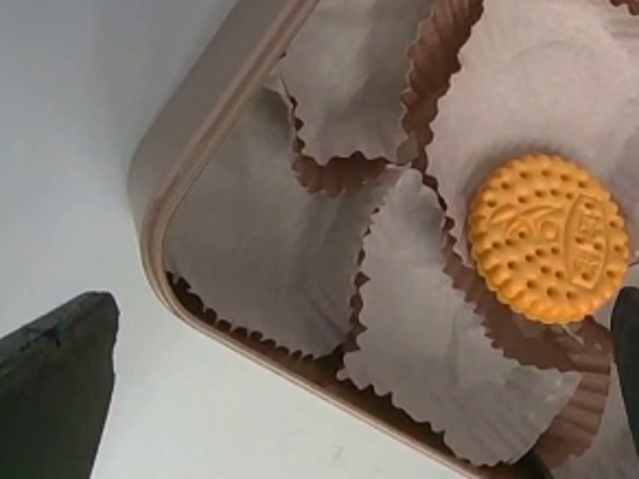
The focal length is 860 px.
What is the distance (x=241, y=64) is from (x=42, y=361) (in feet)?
0.257

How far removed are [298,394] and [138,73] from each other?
0.104 m

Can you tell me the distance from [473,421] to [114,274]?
10.8cm

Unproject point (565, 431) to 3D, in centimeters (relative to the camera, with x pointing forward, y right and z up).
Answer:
(25.5, 7.4, -5.8)

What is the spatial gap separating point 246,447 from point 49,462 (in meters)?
0.139

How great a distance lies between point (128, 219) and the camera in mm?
228

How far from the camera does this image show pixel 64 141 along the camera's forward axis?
8.59 inches

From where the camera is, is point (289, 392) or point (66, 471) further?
point (289, 392)

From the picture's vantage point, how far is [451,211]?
23.0 centimetres

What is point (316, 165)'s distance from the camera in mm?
214

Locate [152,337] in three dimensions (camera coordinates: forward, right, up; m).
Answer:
(0.240, -0.046, -0.027)

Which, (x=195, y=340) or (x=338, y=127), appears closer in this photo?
(x=338, y=127)

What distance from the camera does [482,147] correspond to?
0.242m

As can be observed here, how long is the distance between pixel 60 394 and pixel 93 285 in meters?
0.108

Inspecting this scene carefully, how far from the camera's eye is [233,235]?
0.225 metres

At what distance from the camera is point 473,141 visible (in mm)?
240

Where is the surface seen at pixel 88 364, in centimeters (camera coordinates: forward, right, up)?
(13.9, -3.6, -2.0)

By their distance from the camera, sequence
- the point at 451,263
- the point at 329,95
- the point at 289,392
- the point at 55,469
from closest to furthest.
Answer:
the point at 55,469 → the point at 329,95 → the point at 451,263 → the point at 289,392

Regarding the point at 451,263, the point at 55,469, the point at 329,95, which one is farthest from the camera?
the point at 451,263

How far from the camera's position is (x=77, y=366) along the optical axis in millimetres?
133

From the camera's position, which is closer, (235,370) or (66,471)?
(66,471)

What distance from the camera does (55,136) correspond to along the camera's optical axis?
21.8cm
